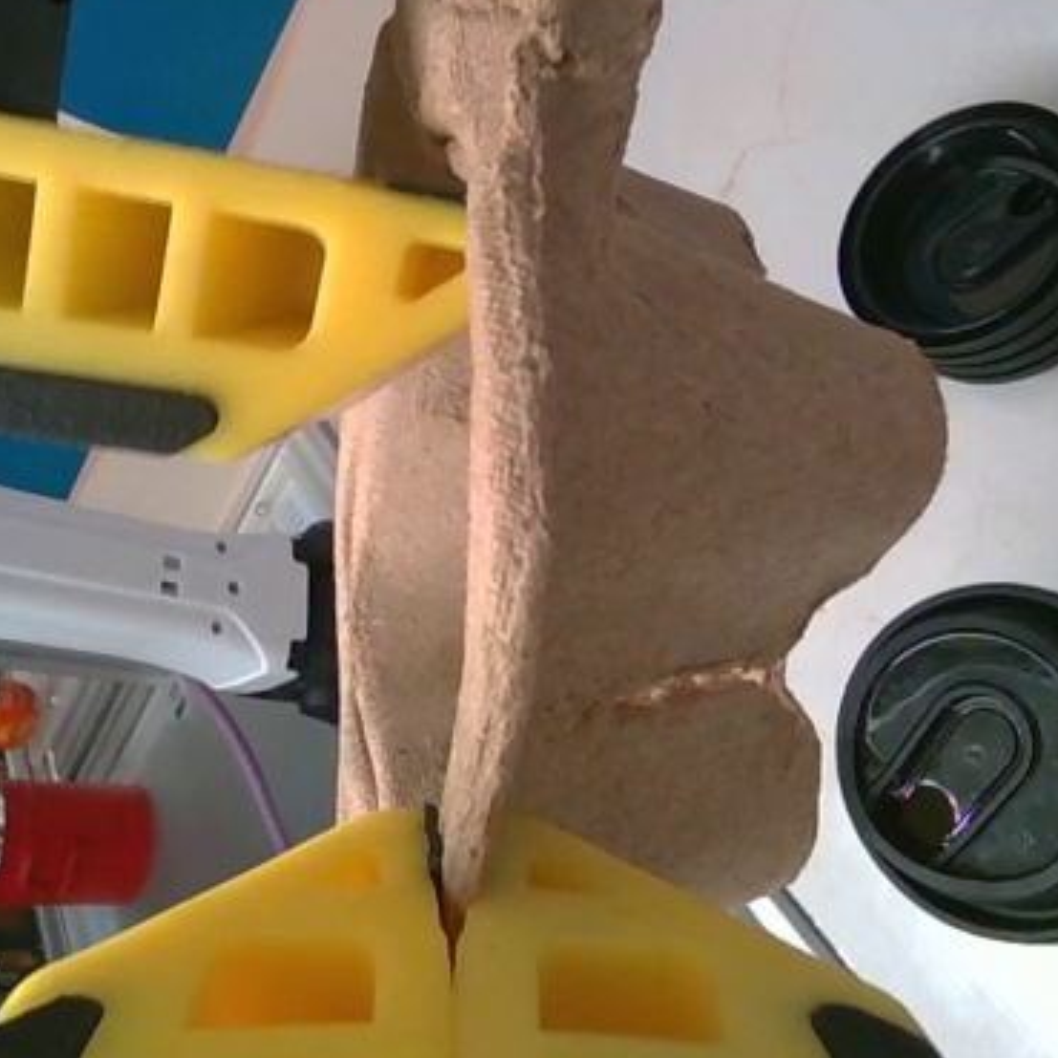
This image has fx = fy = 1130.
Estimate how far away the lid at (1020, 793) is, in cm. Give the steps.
Real size ≈ 8.4 cm
Edge pixels: (1020, 589), (1020, 936)
Size in the image = 936 - 589 = 347 px
Distance = focal length · real size / size in the image = 1130 · 8.4 / 347 = 27.4 cm
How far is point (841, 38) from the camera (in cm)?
51.4
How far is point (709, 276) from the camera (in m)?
0.084
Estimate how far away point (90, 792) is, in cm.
84.7
